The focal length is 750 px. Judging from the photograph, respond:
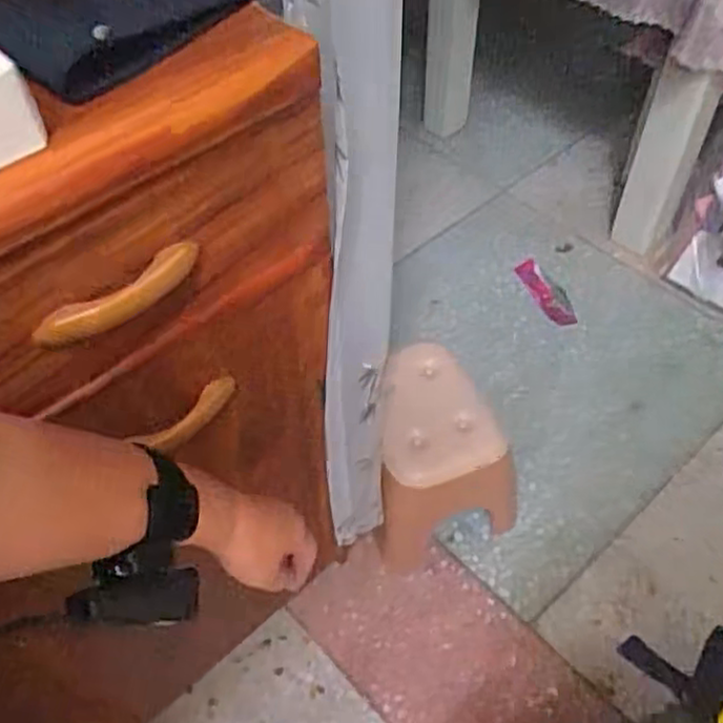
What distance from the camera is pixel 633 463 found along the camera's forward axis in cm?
142.3

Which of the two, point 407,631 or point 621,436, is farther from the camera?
point 621,436

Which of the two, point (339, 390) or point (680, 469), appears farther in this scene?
point (680, 469)

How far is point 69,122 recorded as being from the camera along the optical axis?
1.571 ft

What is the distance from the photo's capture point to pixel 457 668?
1.18 m

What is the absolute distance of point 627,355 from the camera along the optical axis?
5.336ft

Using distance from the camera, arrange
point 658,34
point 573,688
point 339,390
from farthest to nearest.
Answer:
point 658,34 > point 573,688 > point 339,390

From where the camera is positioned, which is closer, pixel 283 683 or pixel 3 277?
pixel 3 277

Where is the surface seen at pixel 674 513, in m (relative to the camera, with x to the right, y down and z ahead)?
(0.558, 0.271, 1.347)

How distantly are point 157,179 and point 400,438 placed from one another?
748 mm

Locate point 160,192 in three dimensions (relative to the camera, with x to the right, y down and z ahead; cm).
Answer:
(-14.1, -11.8, 52.7)

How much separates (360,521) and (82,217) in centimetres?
75.3

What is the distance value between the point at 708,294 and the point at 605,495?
58.1cm

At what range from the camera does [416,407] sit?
48.23 inches

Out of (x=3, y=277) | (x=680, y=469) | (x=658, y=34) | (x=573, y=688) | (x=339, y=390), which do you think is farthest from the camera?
(x=658, y=34)

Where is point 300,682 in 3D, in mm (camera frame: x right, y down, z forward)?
(-95, 498, 1171)

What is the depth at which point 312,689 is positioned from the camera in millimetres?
1165

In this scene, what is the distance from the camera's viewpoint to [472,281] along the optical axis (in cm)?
172.6

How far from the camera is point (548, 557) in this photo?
129.4 cm

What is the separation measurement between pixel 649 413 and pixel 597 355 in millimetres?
174

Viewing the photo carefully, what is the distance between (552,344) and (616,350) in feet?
0.45

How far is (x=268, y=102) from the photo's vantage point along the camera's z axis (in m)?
0.54

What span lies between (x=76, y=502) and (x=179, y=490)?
78 mm
